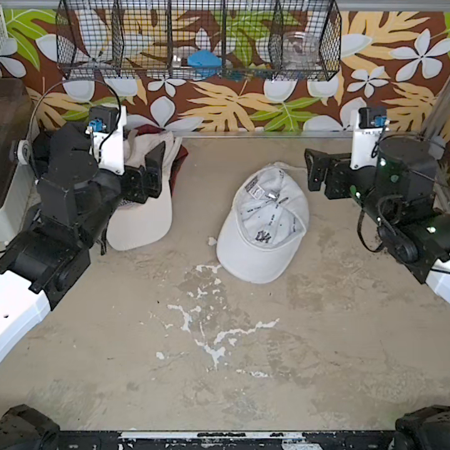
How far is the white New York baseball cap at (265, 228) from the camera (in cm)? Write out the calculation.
Edges: (227, 217), (303, 240)
Real size ≈ 17.1 cm
Apparent size = √((303 − 227)² + (240 − 217)²) = 79 px
Focal length ≈ 460 px
Depth = focal length × real size ÷ apparent size = 460 × 17.1 ÷ 79 = 99.6 cm
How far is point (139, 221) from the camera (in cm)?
101.8
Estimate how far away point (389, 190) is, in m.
0.589
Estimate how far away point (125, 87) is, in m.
1.171
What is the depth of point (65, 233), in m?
0.535
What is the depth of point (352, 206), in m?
1.091
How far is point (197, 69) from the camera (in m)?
0.937
